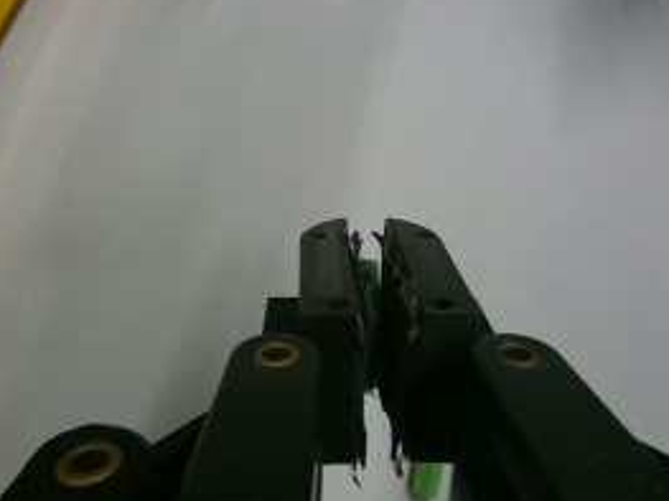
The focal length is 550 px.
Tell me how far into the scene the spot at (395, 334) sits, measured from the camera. 3.5 inches.
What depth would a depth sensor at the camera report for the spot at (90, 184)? 7.1 inches.
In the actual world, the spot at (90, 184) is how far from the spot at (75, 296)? 1.5 inches.
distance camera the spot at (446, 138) 8.1 inches.
